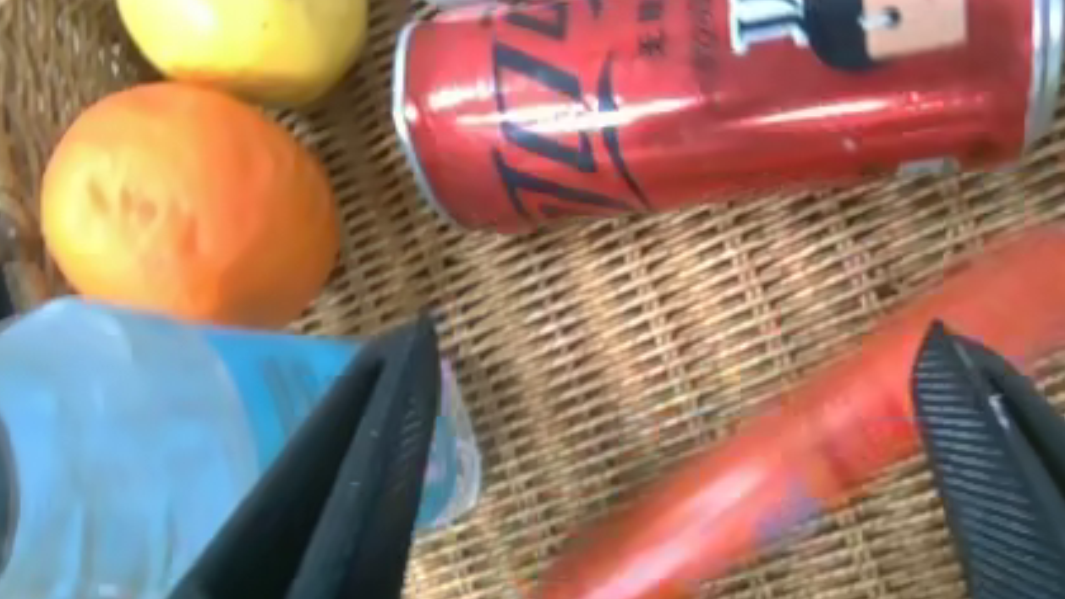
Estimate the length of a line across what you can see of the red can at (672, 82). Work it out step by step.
Physical size ~ 14.9 cm
Opposite edges: (397, 120), (1063, 29)
Size in pixels = sqrt((1063 - 397)**2 + (120 - 29)**2) = 672 px
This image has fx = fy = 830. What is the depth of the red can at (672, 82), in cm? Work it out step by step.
Distance from the camera = focal length * physical size / size in pixels = 830 * 14.9 / 672 = 18.4 cm
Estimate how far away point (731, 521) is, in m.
0.214
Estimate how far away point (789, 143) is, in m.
0.185
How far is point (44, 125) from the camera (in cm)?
24.5
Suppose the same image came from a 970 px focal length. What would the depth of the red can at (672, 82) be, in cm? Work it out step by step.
Distance from the camera = focal length * physical size / size in pixels = 970 * 14.9 / 672 = 21.5 cm
